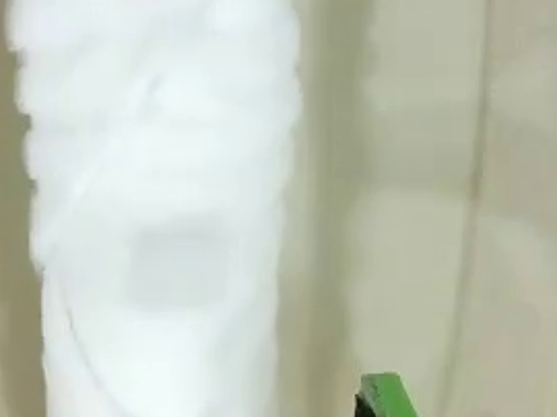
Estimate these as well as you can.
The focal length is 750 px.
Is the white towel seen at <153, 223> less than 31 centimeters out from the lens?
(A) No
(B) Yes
B
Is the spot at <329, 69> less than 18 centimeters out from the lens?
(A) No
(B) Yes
A
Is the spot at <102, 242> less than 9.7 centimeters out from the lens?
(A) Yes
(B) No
B
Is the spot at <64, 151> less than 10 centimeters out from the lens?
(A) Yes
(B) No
B
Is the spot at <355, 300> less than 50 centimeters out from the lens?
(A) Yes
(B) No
A
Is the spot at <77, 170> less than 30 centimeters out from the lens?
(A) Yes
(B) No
A
